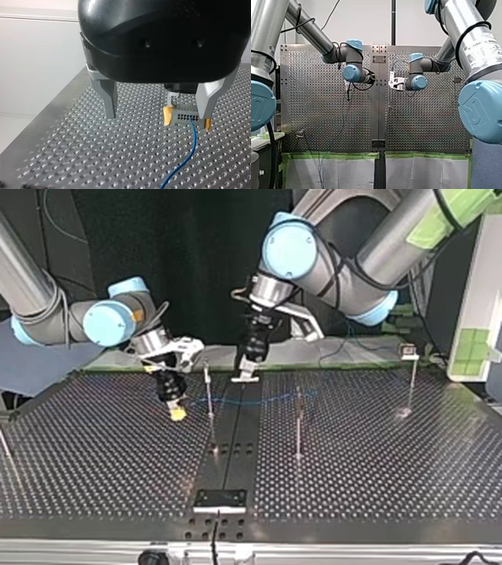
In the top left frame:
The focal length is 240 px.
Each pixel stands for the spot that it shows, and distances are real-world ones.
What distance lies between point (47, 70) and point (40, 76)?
6.9 centimetres

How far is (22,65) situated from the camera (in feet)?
5.13

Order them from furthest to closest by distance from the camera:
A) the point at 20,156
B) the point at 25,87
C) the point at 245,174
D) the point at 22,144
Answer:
1. the point at 25,87
2. the point at 22,144
3. the point at 20,156
4. the point at 245,174

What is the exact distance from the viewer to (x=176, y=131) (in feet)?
1.56

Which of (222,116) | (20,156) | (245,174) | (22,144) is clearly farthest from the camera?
(222,116)

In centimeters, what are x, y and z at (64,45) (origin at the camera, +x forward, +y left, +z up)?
(145.2, 36.4, 29.0)

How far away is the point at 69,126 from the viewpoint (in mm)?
487

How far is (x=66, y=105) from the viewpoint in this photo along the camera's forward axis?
0.57 m

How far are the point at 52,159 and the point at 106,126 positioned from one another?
4.97 inches

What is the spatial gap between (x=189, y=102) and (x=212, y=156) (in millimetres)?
198

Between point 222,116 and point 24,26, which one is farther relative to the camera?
point 24,26

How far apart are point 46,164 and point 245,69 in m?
0.72

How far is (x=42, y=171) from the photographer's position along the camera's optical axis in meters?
0.38

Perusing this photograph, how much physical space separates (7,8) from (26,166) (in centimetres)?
142.4

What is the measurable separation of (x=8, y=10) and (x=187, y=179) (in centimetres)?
153.2

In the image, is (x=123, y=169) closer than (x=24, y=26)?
Yes

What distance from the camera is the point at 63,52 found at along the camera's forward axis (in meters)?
1.47

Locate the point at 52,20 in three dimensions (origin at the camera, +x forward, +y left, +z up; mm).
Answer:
(1401, 410, 416)

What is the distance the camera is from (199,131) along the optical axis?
47.6 cm

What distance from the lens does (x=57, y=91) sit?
5.270 ft

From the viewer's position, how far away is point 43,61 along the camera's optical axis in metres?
1.52

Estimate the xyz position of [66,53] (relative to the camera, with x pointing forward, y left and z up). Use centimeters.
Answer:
(147.5, 35.6, 24.3)

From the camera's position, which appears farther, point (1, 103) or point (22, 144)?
point (1, 103)
